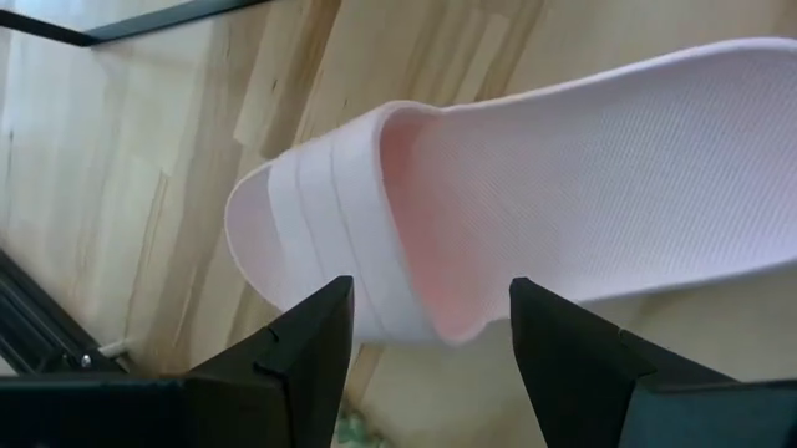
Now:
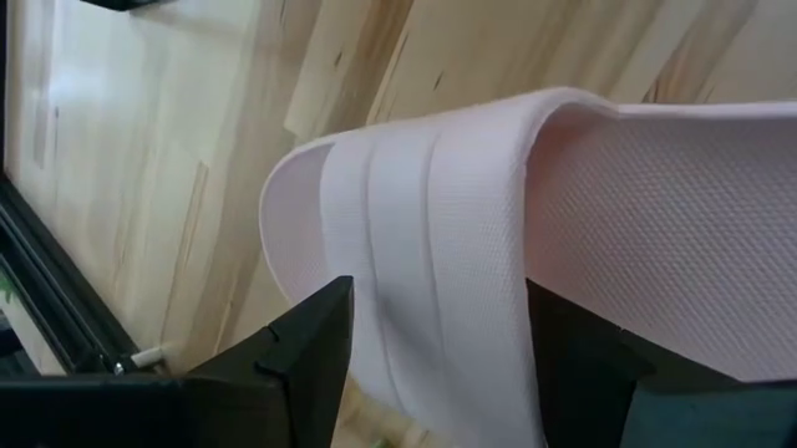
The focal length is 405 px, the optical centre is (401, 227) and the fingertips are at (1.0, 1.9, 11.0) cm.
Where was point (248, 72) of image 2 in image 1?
[201, 95]
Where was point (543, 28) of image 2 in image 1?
[412, 57]
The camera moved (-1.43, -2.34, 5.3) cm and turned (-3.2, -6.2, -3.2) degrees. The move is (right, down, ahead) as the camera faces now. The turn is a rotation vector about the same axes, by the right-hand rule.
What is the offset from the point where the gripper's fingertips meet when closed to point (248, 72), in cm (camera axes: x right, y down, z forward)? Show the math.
Same point in image 1: (201, 95)
Lens distortion: small
Without the rotation = (201, 95) rotated by (3.2, 6.2, 3.2) degrees = (257, 67)
Shift in x = 257 - 248 = 9 px, too small to triangulate
Estimated depth ~ 20.1 cm
Right of the camera = (x - centre x) * depth / focal length = (248 - 401) * 20.1 / 405 = -7.6 cm
Down from the camera = (y - centre y) * depth / focal length = (72 - 227) * 20.1 / 405 = -7.7 cm
From the fingertips = (right, down, depth) - fingertips = (-7.6, -7.7, 20.1) - (1.0, 1.9, 11.0) = (-8.6, -9.6, 9.1) cm
Between the fingers? no
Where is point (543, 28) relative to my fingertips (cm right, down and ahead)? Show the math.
Same point in image 1: (412, 57)
Lens distortion: small
Without the rotation = (412, 57) rotated by (3.2, 6.2, 3.2) degrees = (468, 30)
Shift in x = 468 - 543 = -75 px
Pixels from centre = 468 - 401 = 67 px
Depth = (focal length * move right - pixels from centre * move ahead) / shift = (405 * (-1.43) - 67 * 5.3) / (-75) = (-579.15 - 355.1) / (-75) = -934.25 / (-75) = 12.5 cm
Right of the camera = (x - centre x) * depth / focal length = (543 - 401) * 12.5 / 405 = 4.4 cm
Down from the camera = (y - centre y) * depth / focal length = (28 - 227) * 12.5 / 405 = -6.1 cm
From the fingertips = (right, down, depth) - fingertips = (4.4, -6.1, 12.5) - (1.0, 1.9, 11.0) = (3.4, -8.0, 1.5) cm
Between the fingers? no
